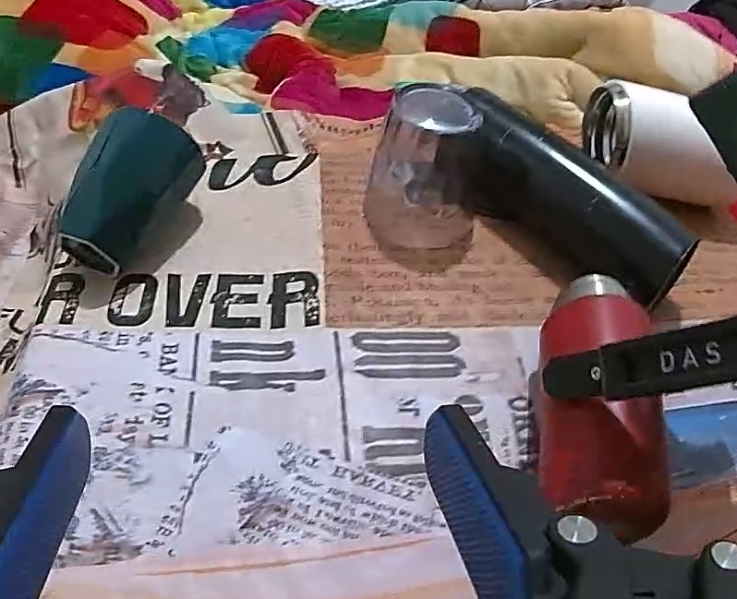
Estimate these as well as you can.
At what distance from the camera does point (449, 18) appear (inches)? 30.8 inches.
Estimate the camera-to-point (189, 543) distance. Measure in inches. 8.6 inches.
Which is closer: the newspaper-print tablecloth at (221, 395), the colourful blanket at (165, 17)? The newspaper-print tablecloth.
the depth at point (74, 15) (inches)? 23.7 inches.
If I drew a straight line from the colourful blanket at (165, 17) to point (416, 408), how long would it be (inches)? 29.0 inches.
